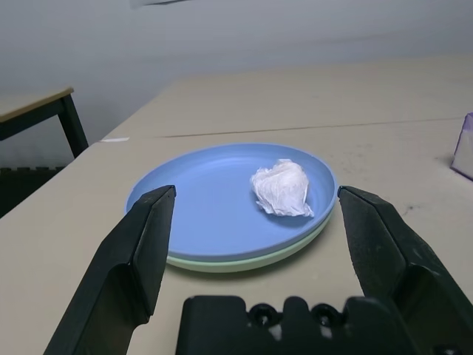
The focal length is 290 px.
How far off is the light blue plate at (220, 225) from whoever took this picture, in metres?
0.266 metres.
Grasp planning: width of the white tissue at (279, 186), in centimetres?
4.5 centimetres.
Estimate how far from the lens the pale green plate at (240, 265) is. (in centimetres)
20.3 centimetres.
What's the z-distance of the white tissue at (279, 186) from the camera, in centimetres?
24.8 centimetres.
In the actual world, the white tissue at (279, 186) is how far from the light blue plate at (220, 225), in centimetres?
6.5 centimetres.
